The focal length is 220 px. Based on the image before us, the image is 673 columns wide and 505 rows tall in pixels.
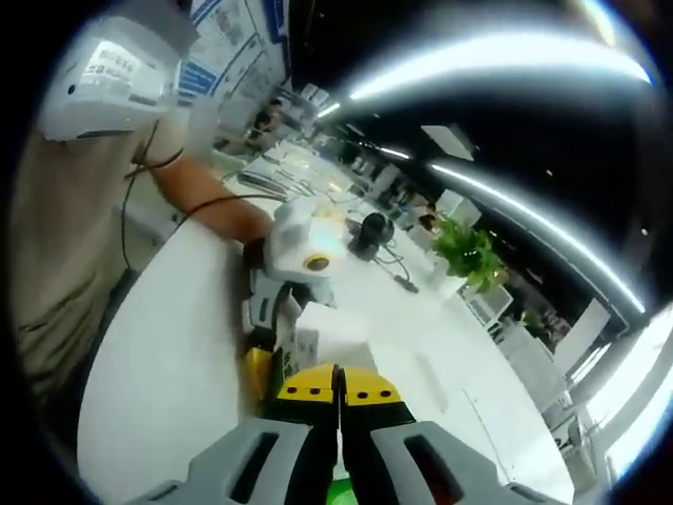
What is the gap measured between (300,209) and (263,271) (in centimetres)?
7.7

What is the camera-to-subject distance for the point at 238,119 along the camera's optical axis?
9.306ft

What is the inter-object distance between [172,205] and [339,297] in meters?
0.342

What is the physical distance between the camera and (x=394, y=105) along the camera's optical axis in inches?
136.05

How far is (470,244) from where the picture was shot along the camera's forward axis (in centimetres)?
74.4

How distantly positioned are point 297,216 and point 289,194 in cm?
53.9

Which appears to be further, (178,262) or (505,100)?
(505,100)

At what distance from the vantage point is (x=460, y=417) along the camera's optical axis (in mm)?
286

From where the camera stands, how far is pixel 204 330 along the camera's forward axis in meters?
0.182

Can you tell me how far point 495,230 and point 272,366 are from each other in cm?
515.1

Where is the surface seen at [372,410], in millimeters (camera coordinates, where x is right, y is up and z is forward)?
(10, -58, 70)

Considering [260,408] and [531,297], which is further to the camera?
[531,297]

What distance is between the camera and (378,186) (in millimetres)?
5207

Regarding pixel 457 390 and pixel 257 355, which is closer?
pixel 257 355

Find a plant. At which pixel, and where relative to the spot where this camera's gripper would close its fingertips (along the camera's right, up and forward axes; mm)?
(468,253), offset (439, 77, 617)

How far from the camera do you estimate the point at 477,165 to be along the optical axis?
131.34 inches

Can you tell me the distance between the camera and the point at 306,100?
13.084 ft

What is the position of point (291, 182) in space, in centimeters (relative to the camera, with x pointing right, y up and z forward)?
(-19.5, 26.6, 72.7)
